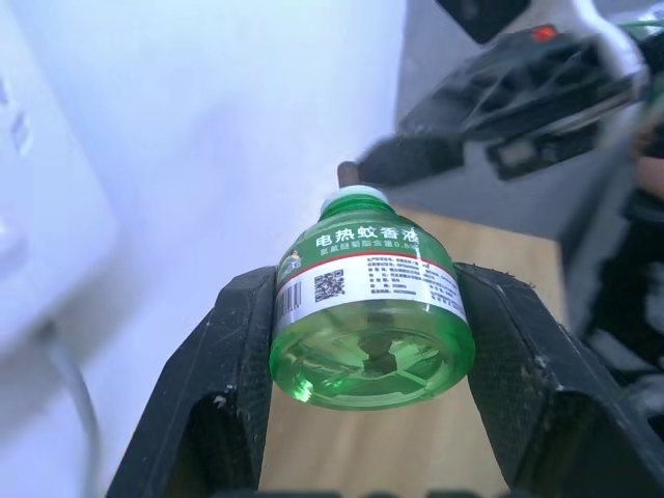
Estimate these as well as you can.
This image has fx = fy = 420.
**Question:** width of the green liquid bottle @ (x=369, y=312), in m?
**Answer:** 0.036 metres

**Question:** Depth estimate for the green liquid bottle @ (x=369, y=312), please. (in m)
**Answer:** 0.069 metres

